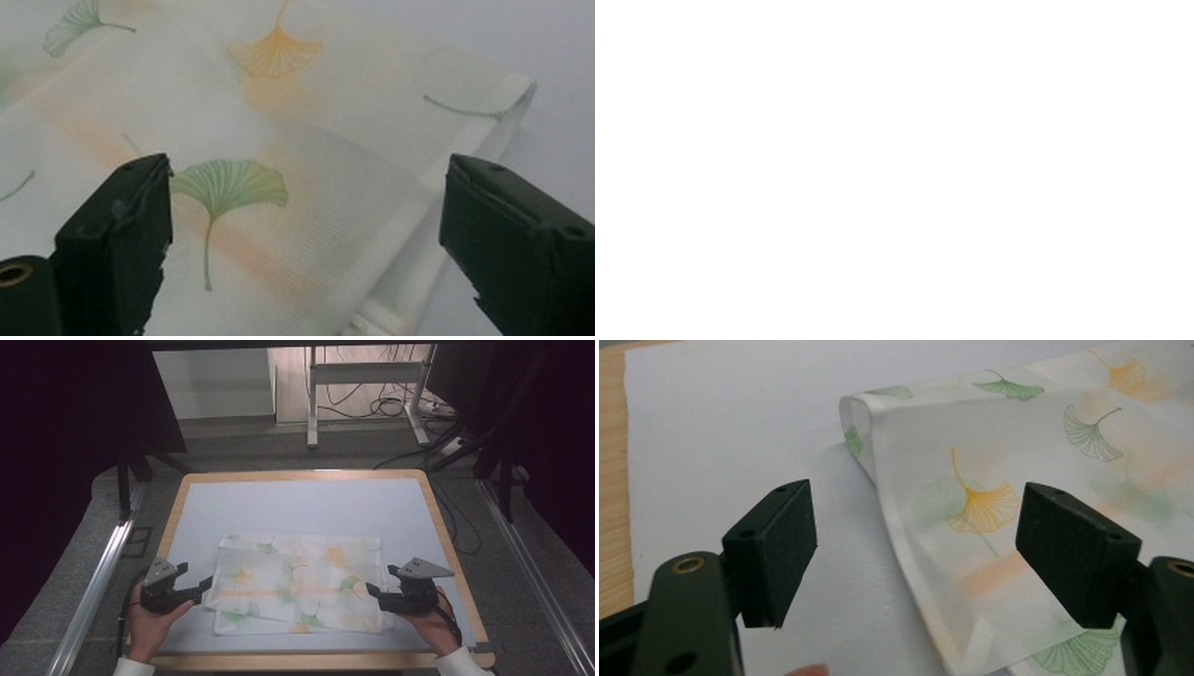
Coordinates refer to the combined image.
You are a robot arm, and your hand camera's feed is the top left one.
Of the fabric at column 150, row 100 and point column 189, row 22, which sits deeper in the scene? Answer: Point column 189, row 22 is farther.
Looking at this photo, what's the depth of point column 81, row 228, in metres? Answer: I'd say 0.067 m.
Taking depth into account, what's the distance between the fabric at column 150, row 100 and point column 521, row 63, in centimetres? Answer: approx 20.8 cm
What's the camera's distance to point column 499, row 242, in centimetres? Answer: Close to 8.0 cm.
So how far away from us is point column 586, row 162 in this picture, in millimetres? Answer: About 205 mm.
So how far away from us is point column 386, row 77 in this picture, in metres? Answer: Point column 386, row 77 sits about 0.237 m away.
